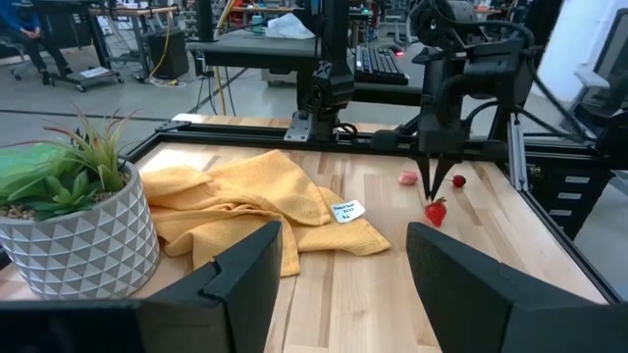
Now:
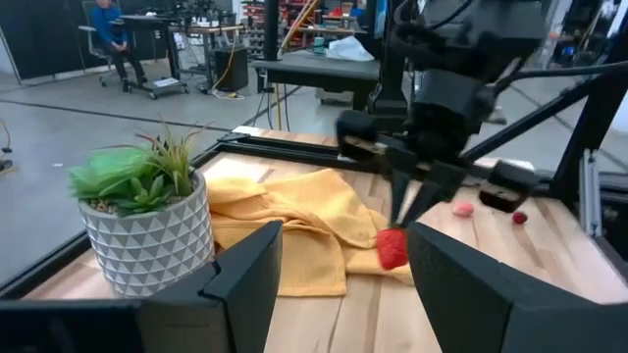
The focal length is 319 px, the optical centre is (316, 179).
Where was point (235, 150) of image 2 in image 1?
[176, 139]
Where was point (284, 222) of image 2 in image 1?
[231, 208]
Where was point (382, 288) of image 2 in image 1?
[335, 262]
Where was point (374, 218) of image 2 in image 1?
[323, 195]
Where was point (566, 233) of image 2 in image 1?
[499, 191]
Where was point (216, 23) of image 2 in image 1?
[145, 4]
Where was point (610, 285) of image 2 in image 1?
[535, 233]
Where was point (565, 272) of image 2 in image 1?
[500, 226]
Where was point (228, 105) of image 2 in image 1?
[169, 93]
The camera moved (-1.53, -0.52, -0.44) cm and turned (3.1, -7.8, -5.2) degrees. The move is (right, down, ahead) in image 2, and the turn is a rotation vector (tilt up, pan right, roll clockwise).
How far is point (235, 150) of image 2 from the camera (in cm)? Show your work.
Same point in image 1: (176, 139)
Lens distortion: small
With the camera's turn undone = (176, 139) rotated by (-3.1, 7.8, 5.2) degrees = (229, 148)
Parallax in x = 229 - 235 = -6 px, too small to triangulate
Depth: about 74.2 cm
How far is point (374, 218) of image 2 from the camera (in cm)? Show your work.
Same point in image 1: (323, 195)
Lens distortion: small
With the camera's turn undone = (323, 195) rotated by (-3.1, 7.8, 5.2) degrees = (365, 215)
Parallax in x = 365 - 374 = -9 px, too small to triangulate
Depth: about 51.5 cm
